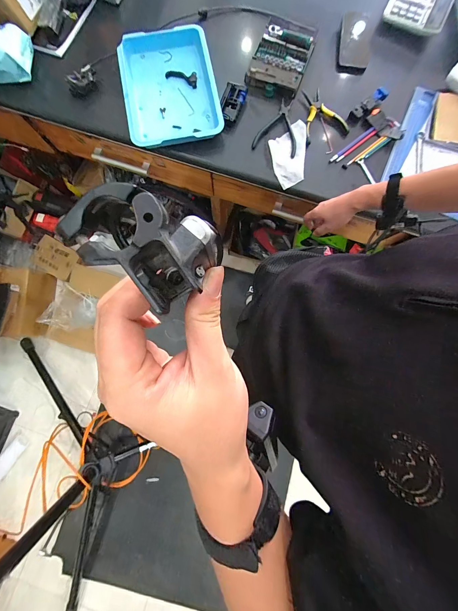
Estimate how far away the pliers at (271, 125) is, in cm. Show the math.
Edges: (284, 99), (252, 150)
True size across the view: about 15.3 cm
Apparent size = sqrt((284 - 252)^2 + (150 - 99)^2) = 60 px
Focal length: about 260 px
Distance from the camera = focal length * true size / apparent size = 260 * 15.3 / 60 = 66.3 cm
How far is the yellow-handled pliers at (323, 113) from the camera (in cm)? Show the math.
Edges: (303, 90), (309, 143)
True size across the view: about 13.8 cm
Apparent size = sqrt((309 - 303)^2 + (143 - 90)^2) = 53 px
Distance from the camera = focal length * true size / apparent size = 260 * 13.8 / 53 = 67.7 cm
